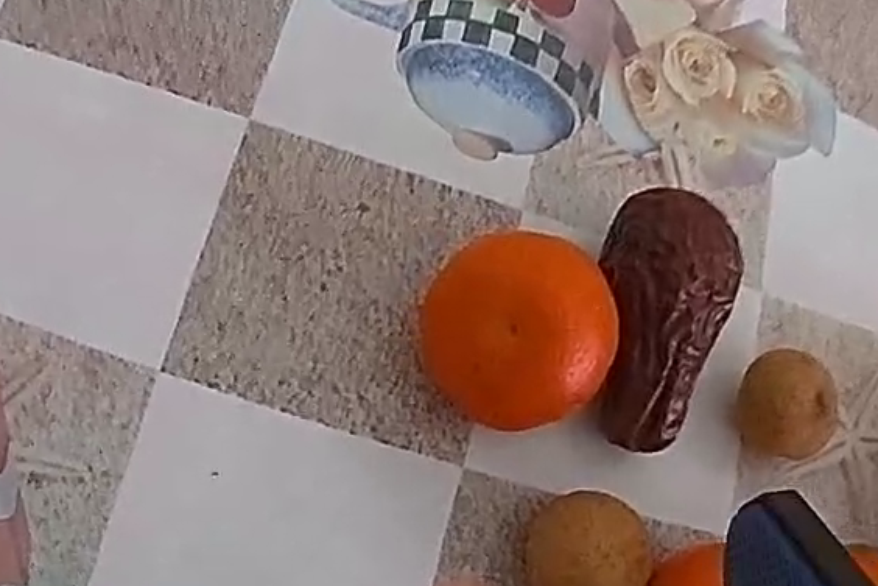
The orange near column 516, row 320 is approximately 1.6 inches in width.
